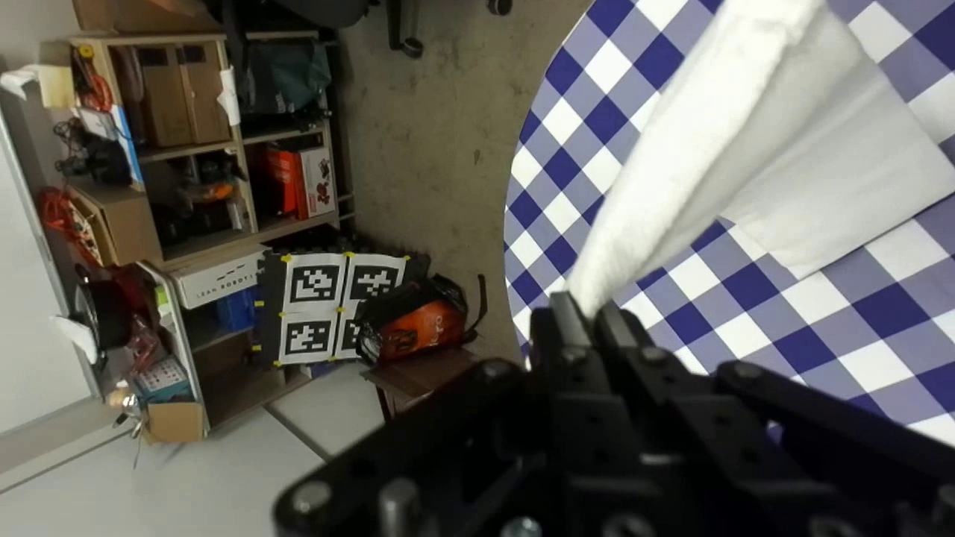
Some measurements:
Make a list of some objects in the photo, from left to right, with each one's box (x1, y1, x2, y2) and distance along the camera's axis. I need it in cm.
cardboard box: [67, 180, 162, 266]; 162.7 cm
wooden shelf unit: [70, 31, 354, 271]; 186.1 cm
cardboard box: [137, 45, 192, 147]; 176.4 cm
cardboard box: [142, 403, 204, 445]; 189.9 cm
cardboard box: [170, 245, 267, 309]; 194.0 cm
cardboard box: [178, 43, 231, 144]; 178.2 cm
wooden shelf unit: [184, 307, 309, 428]; 230.3 cm
dark green bag: [237, 40, 331, 114]; 194.6 cm
red box: [267, 148, 307, 219]; 212.3 cm
cardboard box: [299, 146, 336, 219]; 221.8 cm
orange black tool bag: [355, 274, 487, 364]; 198.0 cm
blue checkered tablecloth: [504, 0, 955, 444]; 52.0 cm

